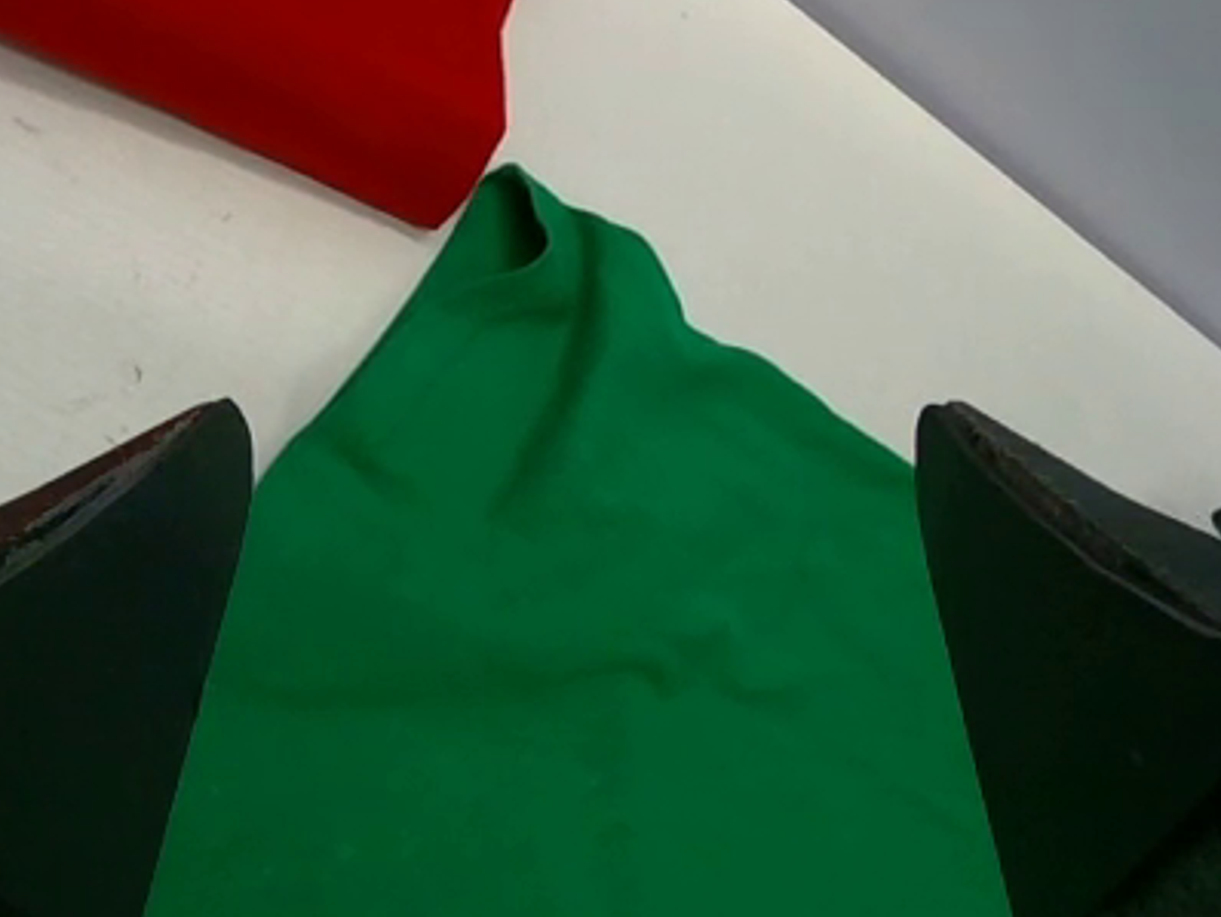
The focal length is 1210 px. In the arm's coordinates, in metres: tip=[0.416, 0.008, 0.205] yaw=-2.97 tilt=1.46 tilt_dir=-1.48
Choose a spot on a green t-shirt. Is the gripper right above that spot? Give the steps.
Green t-shirt: at (581, 716)
Spot straight below the gripper: (145, 692)
Error right in the image ≈ 0.117 m
Error up in the image ≈ 0.010 m
Image right, in the arm's axes = (cos(yaw), sin(yaw)) = (cos(-2.97), sin(-2.97)) = (-0.985, -0.171)
Image up, in the arm's axes = (-sin(yaw), cos(yaw)) = (0.171, -0.985)
Move = error right * image right + error up * image up = 0.117 * (-0.985, -0.171) + 0.010 * (0.171, -0.985) = (-0.114, -0.030) m
Target = tip + move = (0.416, 0.008) + (-0.114, -0.030) = (0.302, -0.022) m
Length of the move = sqrt((-0.114)^2 + (-0.030)^2) = 0.118 m
Lined up (within 0.02 m)? 0.118 >= 0.02, so no
